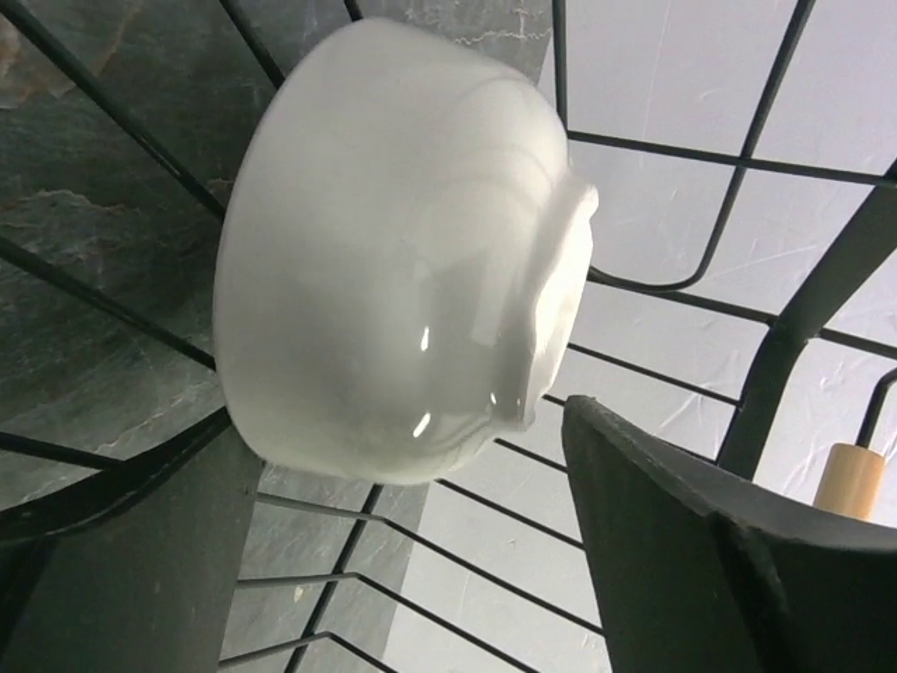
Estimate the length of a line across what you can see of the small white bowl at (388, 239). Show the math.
Physical size ~ 8.5 cm
Opposite edges: (346, 479), (457, 45)
Size in pixels = sqrt((457 - 346)**2 + (479 - 45)**2) = 448 px
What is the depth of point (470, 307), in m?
0.105
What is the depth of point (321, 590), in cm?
30.1
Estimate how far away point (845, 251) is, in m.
0.180
